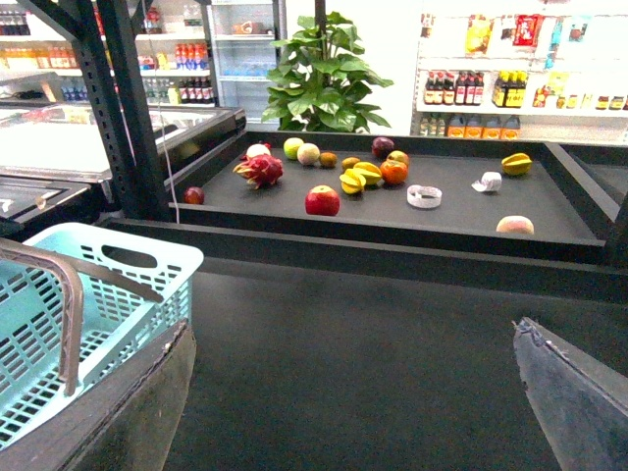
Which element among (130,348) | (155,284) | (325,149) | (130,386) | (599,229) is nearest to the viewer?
(130,386)

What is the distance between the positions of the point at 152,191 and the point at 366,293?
0.56m

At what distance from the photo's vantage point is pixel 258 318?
70.8 cm

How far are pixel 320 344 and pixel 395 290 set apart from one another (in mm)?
201

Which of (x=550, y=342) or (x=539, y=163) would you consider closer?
(x=550, y=342)

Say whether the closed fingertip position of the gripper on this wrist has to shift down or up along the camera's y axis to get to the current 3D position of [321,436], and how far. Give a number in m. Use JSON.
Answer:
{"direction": "down", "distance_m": 0.238}

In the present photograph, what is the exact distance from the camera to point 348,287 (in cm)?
77.4

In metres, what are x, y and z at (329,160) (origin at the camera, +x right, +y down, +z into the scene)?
(0.051, -0.277, 1.357)

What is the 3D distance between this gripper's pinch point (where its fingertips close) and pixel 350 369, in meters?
0.54

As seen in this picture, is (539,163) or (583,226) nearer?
(583,226)

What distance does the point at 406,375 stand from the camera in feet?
1.94

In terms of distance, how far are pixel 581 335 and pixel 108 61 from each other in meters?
1.01

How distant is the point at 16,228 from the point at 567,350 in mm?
892

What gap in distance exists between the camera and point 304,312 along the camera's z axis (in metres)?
0.72

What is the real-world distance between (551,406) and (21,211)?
0.96 metres

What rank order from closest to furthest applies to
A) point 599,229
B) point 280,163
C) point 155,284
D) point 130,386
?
point 130,386 < point 155,284 < point 599,229 < point 280,163

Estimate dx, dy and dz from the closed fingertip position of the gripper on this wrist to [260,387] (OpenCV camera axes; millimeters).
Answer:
(-88, 196, 480)

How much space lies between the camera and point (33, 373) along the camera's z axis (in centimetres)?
57.6

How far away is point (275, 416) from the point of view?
54.1 centimetres

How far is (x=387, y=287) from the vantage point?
0.77 m

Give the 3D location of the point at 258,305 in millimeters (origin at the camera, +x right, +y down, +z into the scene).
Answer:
(-105, 123, 737)

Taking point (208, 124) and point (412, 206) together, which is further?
point (208, 124)

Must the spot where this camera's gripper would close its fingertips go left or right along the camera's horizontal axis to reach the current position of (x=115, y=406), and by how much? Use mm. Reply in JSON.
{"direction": "left", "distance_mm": 43}

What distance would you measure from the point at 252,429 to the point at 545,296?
0.58 metres

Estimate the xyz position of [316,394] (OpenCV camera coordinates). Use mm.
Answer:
(3, 226, 569)

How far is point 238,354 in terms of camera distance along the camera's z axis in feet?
2.08

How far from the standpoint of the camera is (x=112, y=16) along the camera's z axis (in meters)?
0.72
